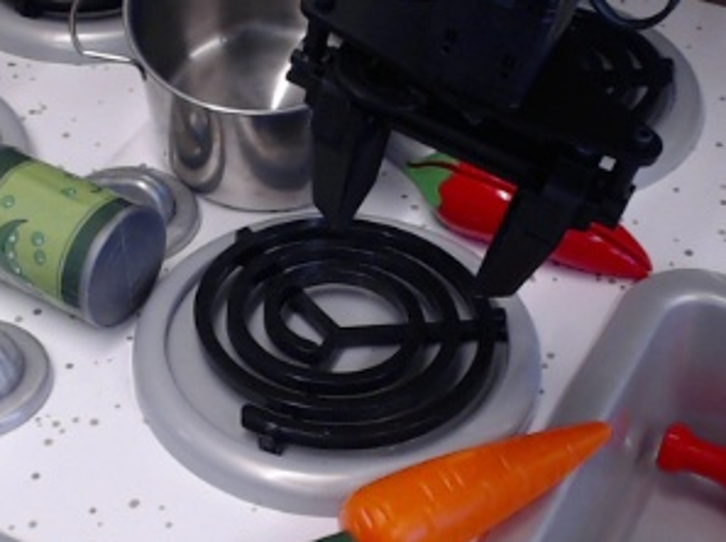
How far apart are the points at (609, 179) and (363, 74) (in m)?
0.07
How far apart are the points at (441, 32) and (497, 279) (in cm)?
8.1
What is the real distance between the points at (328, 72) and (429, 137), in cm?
3.3
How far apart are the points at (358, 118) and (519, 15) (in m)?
0.06
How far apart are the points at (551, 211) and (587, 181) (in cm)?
1.3
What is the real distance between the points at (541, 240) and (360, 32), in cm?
7.4
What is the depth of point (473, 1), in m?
0.36
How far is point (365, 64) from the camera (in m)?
0.40
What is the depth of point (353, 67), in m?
0.40
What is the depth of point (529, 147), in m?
0.40
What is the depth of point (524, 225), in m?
0.40
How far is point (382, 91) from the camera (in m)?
0.41
